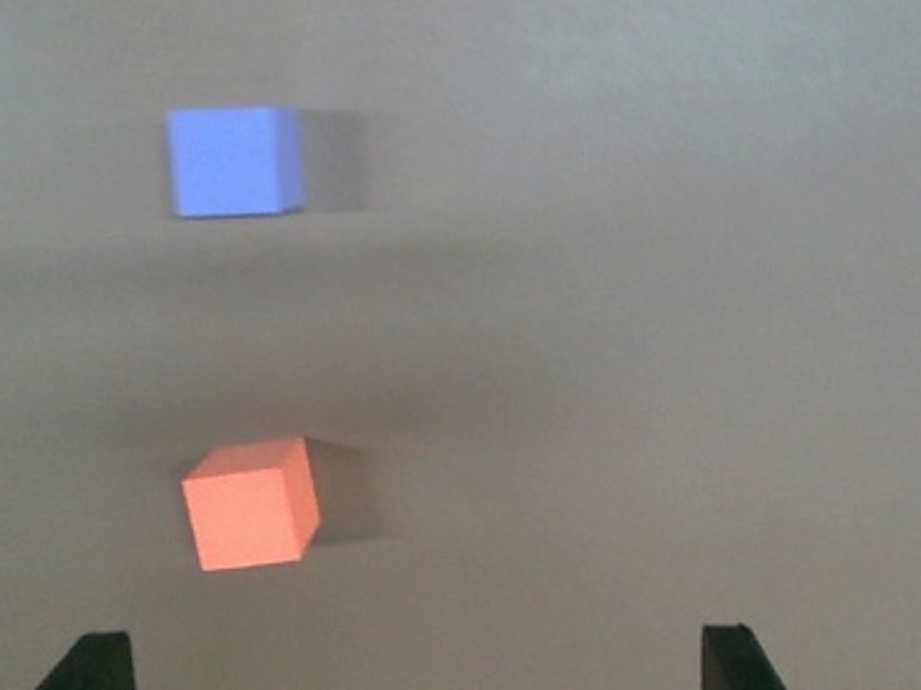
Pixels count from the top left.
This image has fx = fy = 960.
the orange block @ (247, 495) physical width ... 78 mm
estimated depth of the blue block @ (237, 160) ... 541 mm
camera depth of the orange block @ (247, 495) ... 580 mm
